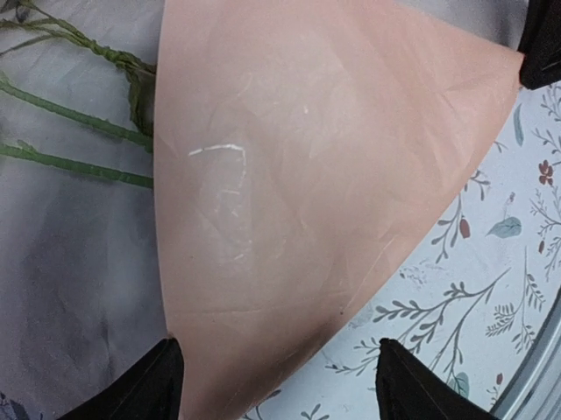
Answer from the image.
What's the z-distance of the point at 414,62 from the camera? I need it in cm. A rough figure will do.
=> Its depth is about 14 cm.
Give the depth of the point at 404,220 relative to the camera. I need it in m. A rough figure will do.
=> 0.13 m or so.
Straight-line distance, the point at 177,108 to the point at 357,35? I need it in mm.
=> About 101 mm, straight-line.
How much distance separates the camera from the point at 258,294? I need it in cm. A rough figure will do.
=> It's roughly 13 cm from the lens.
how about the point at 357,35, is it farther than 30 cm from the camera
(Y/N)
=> N
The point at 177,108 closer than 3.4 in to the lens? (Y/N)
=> N
